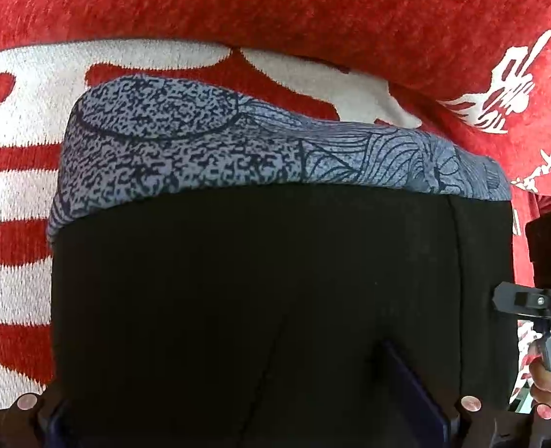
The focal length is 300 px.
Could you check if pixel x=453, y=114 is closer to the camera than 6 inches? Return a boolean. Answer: false
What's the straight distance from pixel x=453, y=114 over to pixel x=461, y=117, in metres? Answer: 0.010 metres
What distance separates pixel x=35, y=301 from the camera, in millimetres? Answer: 91 millimetres
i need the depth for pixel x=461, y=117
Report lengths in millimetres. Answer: 265 millimetres
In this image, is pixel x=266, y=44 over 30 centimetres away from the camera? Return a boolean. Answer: false
